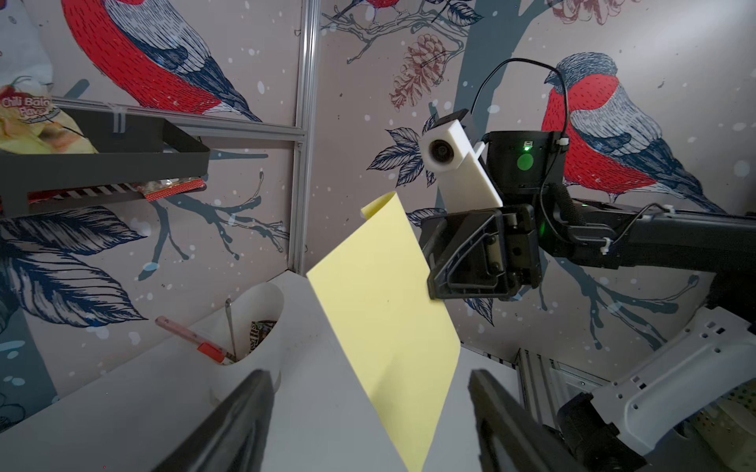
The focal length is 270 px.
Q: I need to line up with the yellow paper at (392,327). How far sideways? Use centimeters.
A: Right 1.0 cm
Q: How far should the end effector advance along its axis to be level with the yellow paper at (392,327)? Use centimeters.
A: 4.2 cm
